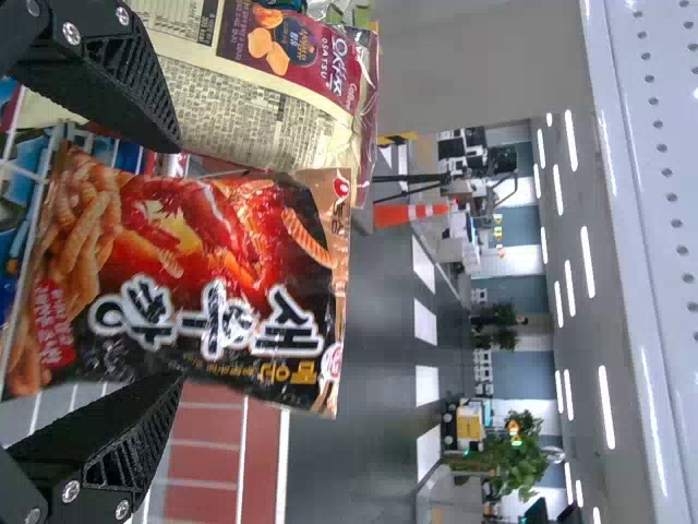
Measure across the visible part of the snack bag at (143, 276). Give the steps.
Real size ≈ 19.1 cm
Opposite edges: (31, 269), (345, 289)
Size in pixels = √((345 − 31)² + (289 − 269)²) = 315 px
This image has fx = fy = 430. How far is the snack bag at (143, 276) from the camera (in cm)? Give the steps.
Depth = focal length × real size ÷ size in pixels = 430 × 19.1 ÷ 315 = 26.1 cm
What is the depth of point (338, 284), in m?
0.292
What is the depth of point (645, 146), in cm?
25.3
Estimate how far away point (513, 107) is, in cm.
205.2
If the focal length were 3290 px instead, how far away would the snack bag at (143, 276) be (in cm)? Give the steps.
Depth = focal length × real size ÷ size in pixels = 3290 × 19.1 ÷ 315 = 199.5 cm
